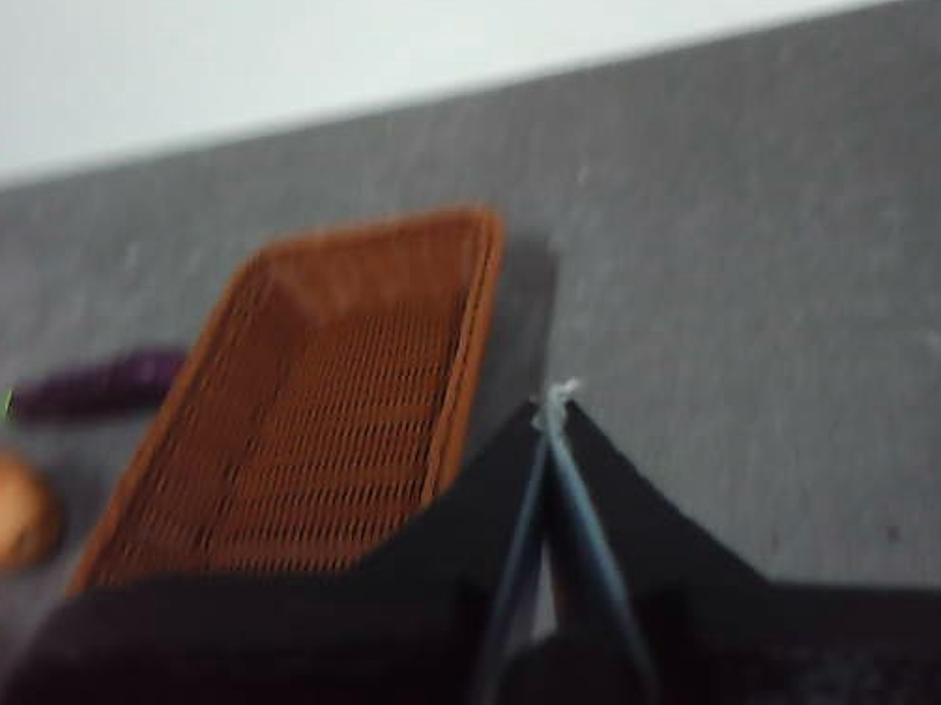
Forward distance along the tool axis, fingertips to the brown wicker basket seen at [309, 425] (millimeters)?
The brown wicker basket seen at [309, 425] is 335 mm ahead.
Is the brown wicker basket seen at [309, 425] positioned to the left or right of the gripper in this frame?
Going by the photo, left.
